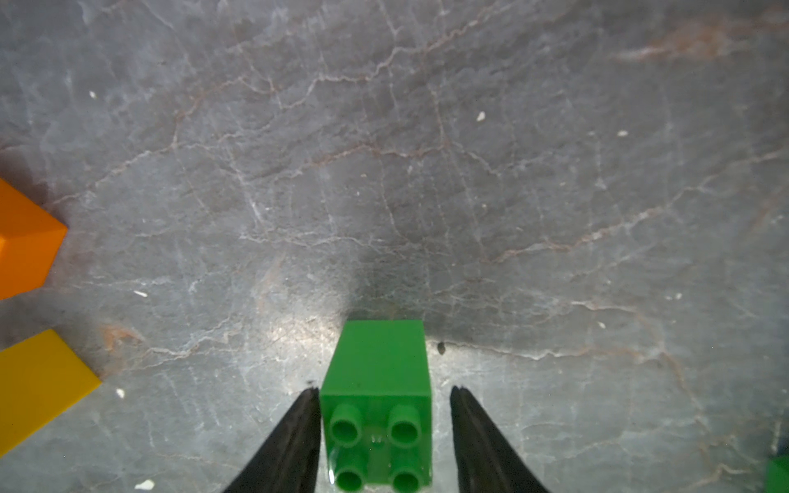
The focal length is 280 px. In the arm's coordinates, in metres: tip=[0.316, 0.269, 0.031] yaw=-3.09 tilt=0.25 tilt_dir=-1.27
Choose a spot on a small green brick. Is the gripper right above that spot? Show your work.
Small green brick: at (378, 406)
Where the gripper would land: (388, 403)
Gap right in the image ≈ -0.002 m
Gap up in the image ≈ 0.013 m
Image right, in the arm's axes = (cos(yaw), sin(yaw)) = (cos(-3.09), sin(-3.09)) = (-0.999, -0.052)
Image up, in the arm's axes = (-sin(yaw), cos(yaw)) = (0.052, -0.999)
Move = gap right * image right + gap up * image up = -0.002 * (-0.999, -0.052) + 0.013 * (0.052, -0.999) = (0.003, -0.013) m
Target = tip + move = (0.316, 0.269) + (0.003, -0.013) = (0.319, 0.256) m
Distance to move = sqrt(0.003^2 + (-0.013)^2) = 0.013 m
Lined up (within 0.02 m)? 0.013 < 0.02, so yes
